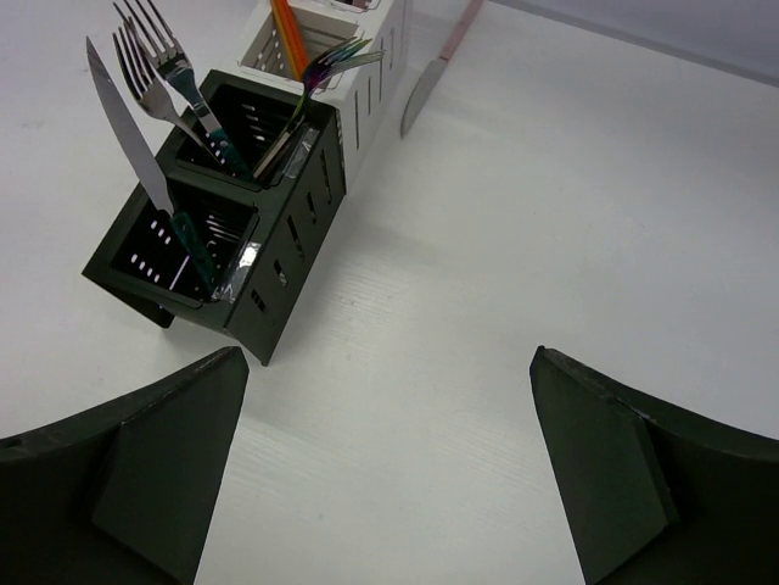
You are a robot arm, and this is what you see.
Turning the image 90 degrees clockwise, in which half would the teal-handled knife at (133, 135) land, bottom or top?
top

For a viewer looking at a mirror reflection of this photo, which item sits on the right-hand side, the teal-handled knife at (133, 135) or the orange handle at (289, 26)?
the teal-handled knife

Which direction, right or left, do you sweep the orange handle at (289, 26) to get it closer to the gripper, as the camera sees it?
right

